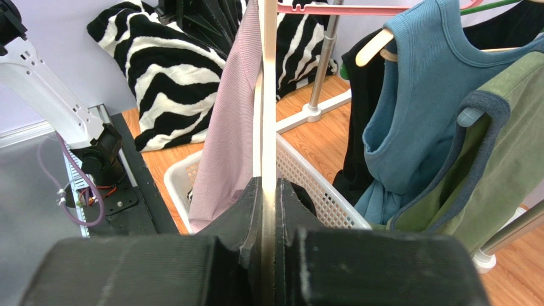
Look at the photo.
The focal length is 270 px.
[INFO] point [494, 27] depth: 41 cm.
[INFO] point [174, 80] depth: 69 cm.
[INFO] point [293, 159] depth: 59 cm.
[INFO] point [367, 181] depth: 56 cm.
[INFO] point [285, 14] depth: 81 cm.
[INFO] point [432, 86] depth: 36 cm.
